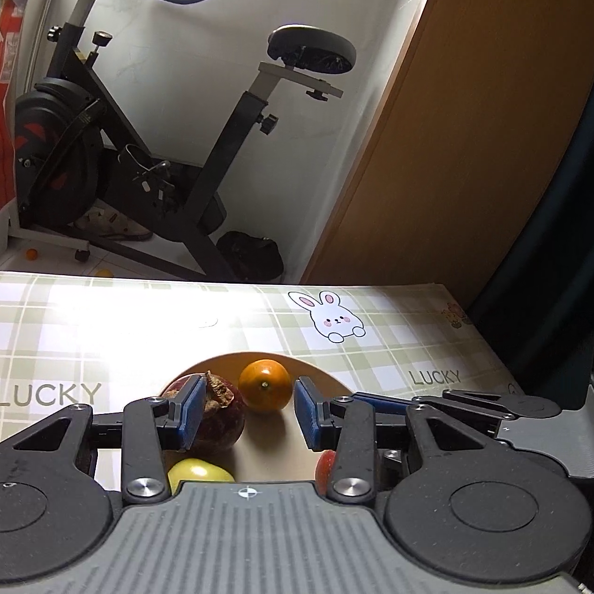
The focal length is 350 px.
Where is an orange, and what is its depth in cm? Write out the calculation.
Pixel: (265, 383)
Endpoints: (255, 361), (276, 410)
Span in the image = √((276 − 255)² + (410 − 361)²) = 53 px
Actual span ≈ 4.2 cm
Distance from the camera = focal length × actual span / span in the image = 350 × 4.2 / 53 = 27.7 cm
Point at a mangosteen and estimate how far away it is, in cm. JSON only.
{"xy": [225, 420], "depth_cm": 21.4}
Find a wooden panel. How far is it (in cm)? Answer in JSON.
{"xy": [466, 148], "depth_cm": 41.6}
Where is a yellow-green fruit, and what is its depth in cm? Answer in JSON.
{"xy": [199, 469], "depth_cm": 18.7}
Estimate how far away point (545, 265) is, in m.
0.426
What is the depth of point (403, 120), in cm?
42.1
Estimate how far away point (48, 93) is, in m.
0.764
